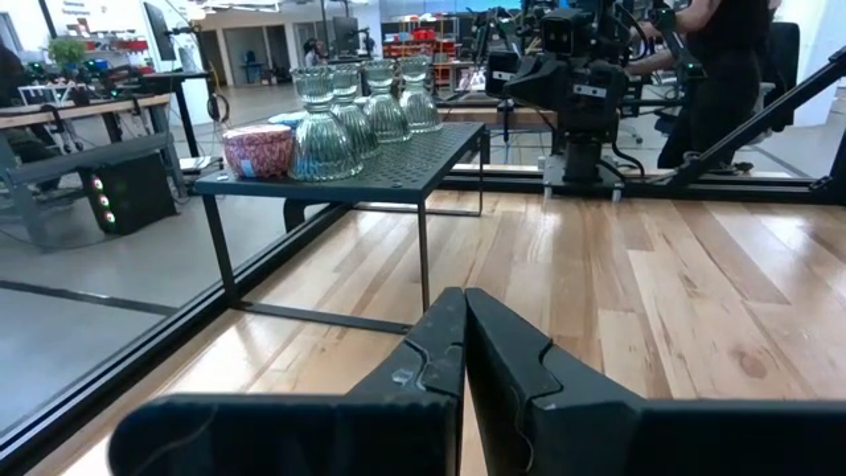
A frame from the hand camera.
Operator: How far is the mauve patterned holder from me, looking through this camera, in metres? Roughly is fine.
Robot: 0.4 metres
Operator: Depth to the plant, please.
(a) 1.8 metres
(b) 2.9 metres
Robot: (b)
Operator: Could a parallel gripper set to 0.04 metres close around the mauve patterned holder?
(a) Yes
(b) No
Robot: (b)
